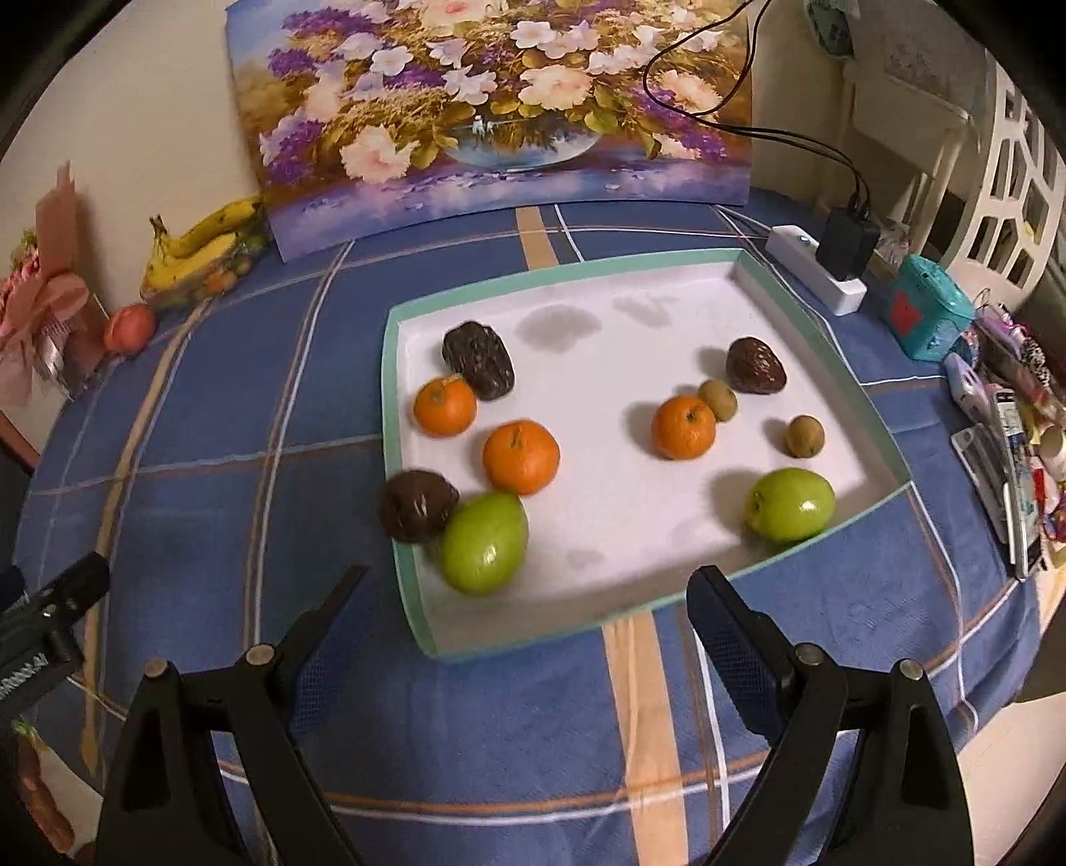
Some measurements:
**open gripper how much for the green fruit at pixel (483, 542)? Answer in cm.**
That'd be about 3.7 centimeters.

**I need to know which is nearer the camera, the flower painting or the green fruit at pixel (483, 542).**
The green fruit is closer to the camera.

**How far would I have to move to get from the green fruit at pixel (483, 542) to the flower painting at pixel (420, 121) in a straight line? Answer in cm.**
Estimated: 42.8 centimeters.

